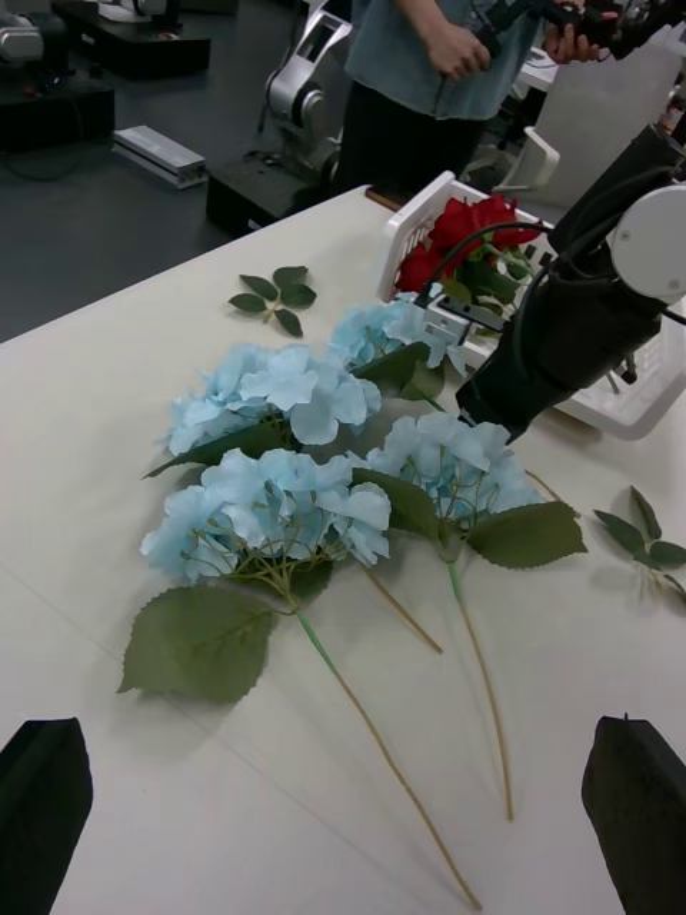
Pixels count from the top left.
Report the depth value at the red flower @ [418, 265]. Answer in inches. 26.9 in.
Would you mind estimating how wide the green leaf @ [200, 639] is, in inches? 3.5 in.
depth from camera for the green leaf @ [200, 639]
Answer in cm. 36.4 cm.
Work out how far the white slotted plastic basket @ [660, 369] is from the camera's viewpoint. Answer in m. 0.636 m.
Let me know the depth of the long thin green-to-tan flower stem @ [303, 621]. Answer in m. 0.402 m.
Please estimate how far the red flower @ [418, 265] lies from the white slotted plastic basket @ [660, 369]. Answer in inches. 12.1 in.
